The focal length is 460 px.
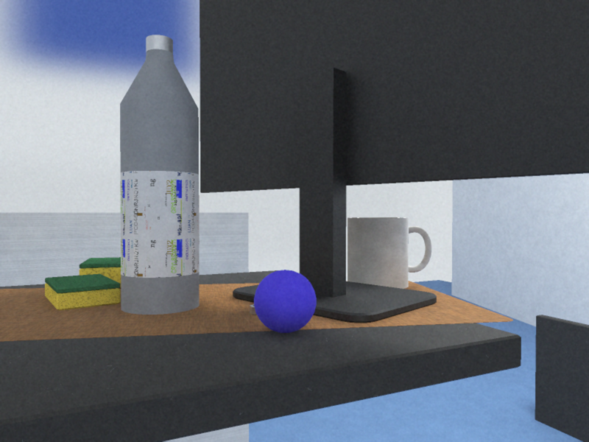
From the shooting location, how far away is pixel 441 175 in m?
0.472

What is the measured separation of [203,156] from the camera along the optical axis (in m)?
0.768

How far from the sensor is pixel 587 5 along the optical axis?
0.379 meters

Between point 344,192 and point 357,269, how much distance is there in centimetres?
15.6

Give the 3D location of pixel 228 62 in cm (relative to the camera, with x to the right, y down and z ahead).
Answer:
(-10.3, -24.8, 71.7)

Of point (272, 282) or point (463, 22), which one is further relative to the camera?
point (463, 22)

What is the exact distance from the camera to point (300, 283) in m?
0.405

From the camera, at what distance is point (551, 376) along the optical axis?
80.82 inches

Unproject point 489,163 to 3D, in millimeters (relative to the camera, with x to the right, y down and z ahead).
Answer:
(186, -55, 438)

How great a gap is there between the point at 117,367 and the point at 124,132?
10.83 inches

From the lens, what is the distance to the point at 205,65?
0.760m

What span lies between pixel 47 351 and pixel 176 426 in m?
0.150

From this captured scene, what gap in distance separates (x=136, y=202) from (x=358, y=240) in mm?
317

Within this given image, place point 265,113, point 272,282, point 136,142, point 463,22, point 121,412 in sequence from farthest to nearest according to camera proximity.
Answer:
point 265,113
point 136,142
point 463,22
point 272,282
point 121,412

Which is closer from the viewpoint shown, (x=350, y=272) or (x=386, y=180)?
(x=386, y=180)

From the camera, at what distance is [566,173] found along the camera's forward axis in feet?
1.288

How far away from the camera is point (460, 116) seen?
457mm

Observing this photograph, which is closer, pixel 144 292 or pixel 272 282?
pixel 272 282

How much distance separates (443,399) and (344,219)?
7.068ft

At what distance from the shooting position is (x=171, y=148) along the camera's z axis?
49.8 centimetres

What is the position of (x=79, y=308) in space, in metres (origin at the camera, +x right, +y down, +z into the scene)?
(-0.248, 0.100, 0.527)

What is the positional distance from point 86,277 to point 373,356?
0.418m

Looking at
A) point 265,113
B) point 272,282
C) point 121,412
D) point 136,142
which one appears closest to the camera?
point 121,412
